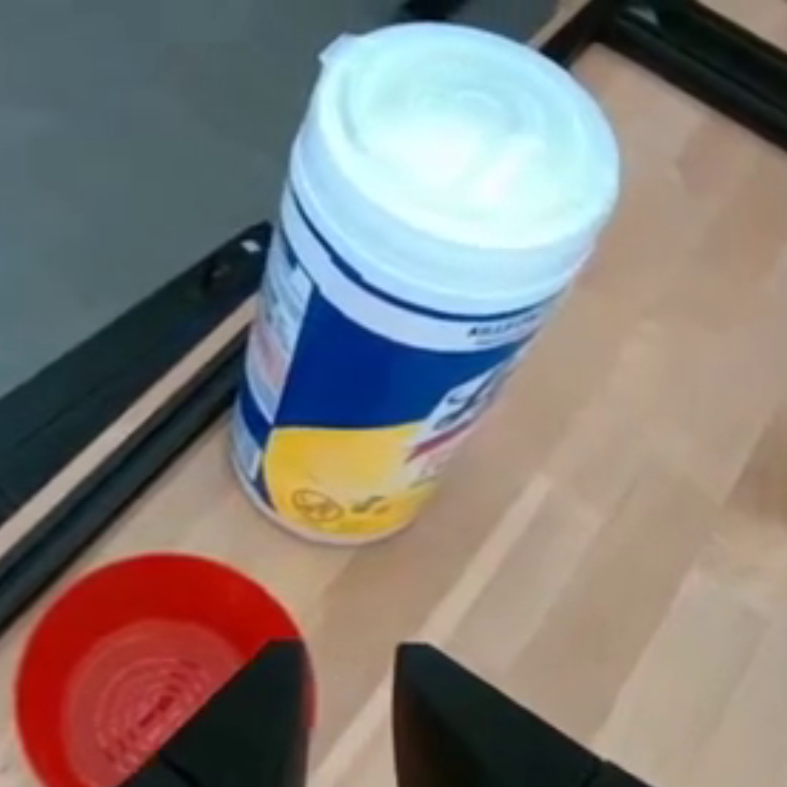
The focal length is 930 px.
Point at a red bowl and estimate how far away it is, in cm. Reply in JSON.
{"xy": [152, 628], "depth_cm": 42.1}
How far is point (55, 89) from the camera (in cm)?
184.3
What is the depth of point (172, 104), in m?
1.870
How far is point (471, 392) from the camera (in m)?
0.350
